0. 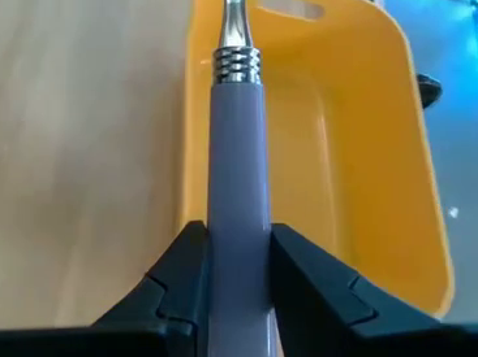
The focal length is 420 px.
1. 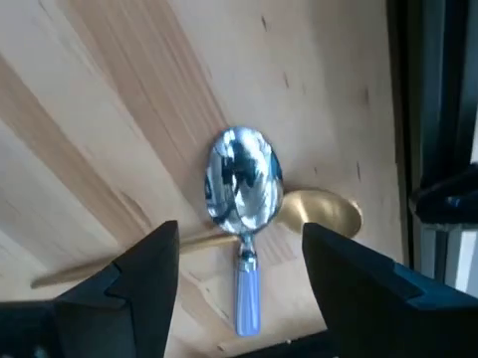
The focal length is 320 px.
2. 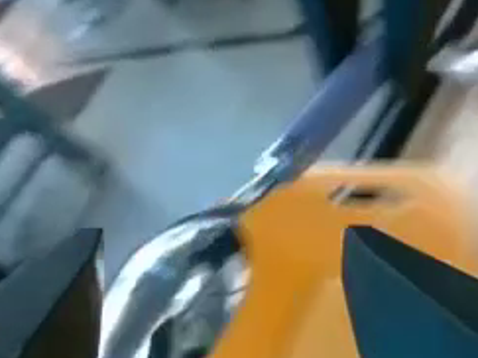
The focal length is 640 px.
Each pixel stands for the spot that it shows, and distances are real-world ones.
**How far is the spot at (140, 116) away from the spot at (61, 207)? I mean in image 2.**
It's about 61.3 cm.

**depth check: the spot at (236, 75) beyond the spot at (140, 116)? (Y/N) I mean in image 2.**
N.

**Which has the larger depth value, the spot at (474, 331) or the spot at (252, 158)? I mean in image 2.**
The spot at (252, 158) sits farther back.

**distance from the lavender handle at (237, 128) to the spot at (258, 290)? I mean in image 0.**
Close to 3.6 cm.

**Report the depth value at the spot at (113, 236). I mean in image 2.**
Roughly 261.6 cm from the viewpoint.

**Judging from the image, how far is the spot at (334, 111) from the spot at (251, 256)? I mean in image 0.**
Around 24.6 cm, point to point.

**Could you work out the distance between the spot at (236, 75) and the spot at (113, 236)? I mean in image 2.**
Estimated: 87.5 cm.

